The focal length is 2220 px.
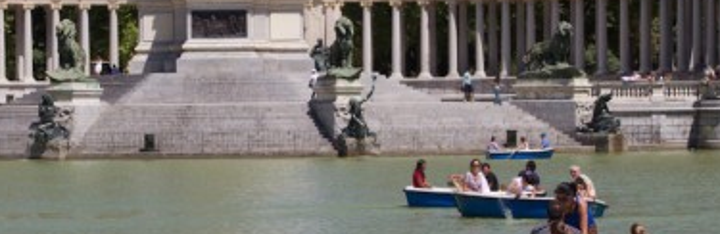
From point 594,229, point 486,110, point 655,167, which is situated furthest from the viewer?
point 486,110

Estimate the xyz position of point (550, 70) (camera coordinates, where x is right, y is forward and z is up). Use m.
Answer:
(6.05, 71.51, 1.50)

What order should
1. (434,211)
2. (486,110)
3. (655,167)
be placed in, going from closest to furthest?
1. (434,211)
2. (655,167)
3. (486,110)

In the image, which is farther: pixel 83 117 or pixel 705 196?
pixel 83 117

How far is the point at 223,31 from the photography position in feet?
245

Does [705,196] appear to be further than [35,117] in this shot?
No

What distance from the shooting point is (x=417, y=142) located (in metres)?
63.9

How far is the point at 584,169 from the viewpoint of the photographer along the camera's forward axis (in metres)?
54.2

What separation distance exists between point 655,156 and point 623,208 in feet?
75.0

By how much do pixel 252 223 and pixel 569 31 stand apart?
117ft

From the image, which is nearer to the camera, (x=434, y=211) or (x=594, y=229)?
(x=594, y=229)

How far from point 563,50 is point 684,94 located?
4125 mm

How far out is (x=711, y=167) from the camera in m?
55.4

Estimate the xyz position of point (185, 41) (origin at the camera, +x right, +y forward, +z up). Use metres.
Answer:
(-5.90, 75.00, 2.56)

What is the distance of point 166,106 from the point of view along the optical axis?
65023 millimetres

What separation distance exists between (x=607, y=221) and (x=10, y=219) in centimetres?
1035

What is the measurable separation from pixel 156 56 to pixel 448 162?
1974 centimetres

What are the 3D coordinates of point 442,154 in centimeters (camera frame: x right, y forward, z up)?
(234, 6345, -106)

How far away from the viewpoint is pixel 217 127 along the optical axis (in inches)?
2474

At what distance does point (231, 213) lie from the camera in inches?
1559

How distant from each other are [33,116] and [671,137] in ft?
64.5

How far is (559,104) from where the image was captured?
68.1 m

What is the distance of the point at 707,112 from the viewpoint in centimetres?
6881
